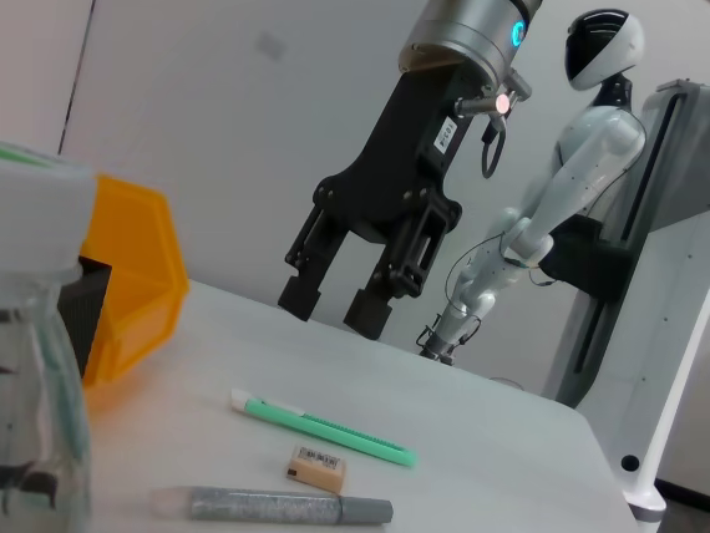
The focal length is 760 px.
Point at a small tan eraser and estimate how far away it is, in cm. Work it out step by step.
Pixel: (320, 470)
Opposite edges: (291, 460), (344, 478)
Size in pixels = √((344 − 291)² + (478 − 460)²) = 56 px
True size ≈ 3.1 cm
Depth = focal length × true size / size in pixels = 760 × 3.1 / 56 = 42.1 cm
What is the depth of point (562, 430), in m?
0.661
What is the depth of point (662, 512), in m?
1.931
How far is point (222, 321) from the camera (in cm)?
69.2
